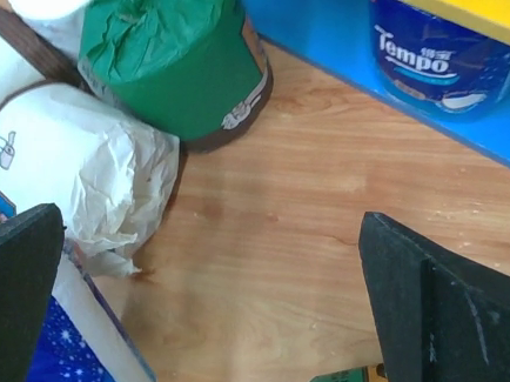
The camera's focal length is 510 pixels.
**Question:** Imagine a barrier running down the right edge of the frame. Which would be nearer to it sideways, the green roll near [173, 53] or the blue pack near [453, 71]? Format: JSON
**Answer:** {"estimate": "the blue pack"}

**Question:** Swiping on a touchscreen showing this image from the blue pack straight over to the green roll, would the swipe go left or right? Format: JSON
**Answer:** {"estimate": "left"}

